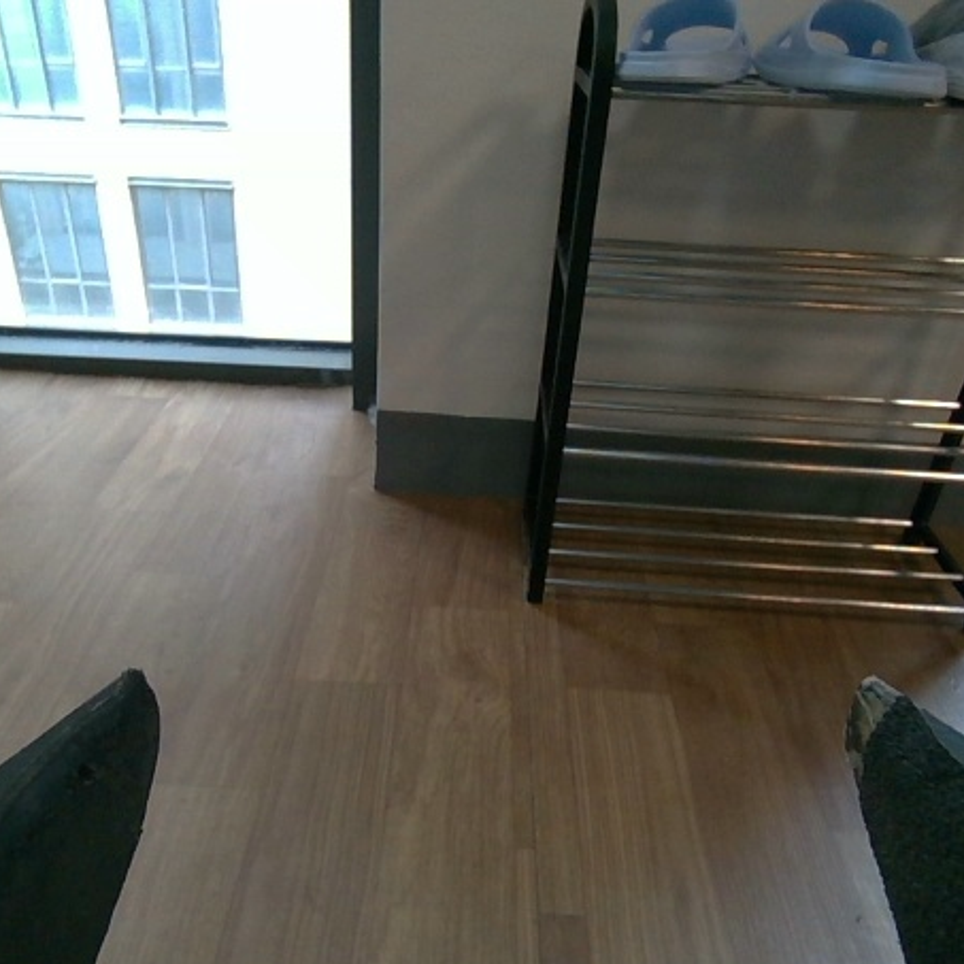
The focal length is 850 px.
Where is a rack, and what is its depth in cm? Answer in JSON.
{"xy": [903, 558], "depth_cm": 102.4}
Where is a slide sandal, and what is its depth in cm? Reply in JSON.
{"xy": [701, 47], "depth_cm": 69.4}
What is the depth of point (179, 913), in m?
0.639
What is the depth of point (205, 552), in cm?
103.1
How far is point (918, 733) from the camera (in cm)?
8.6
